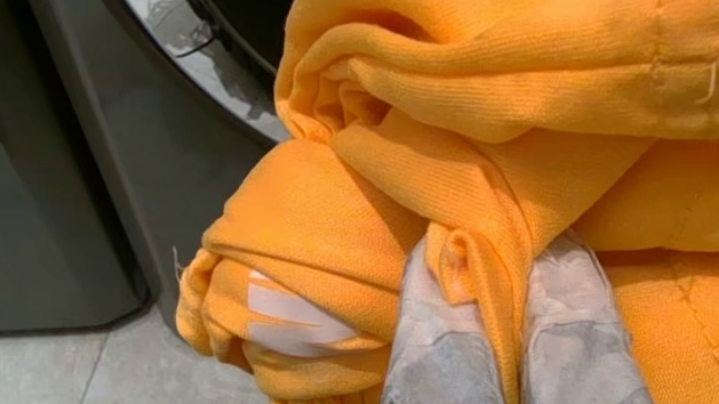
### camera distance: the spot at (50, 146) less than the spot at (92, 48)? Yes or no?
No

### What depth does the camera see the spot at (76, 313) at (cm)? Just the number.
86.2

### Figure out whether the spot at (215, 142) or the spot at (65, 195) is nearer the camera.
spot at (215, 142)

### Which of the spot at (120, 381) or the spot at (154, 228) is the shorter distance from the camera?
spot at (154, 228)

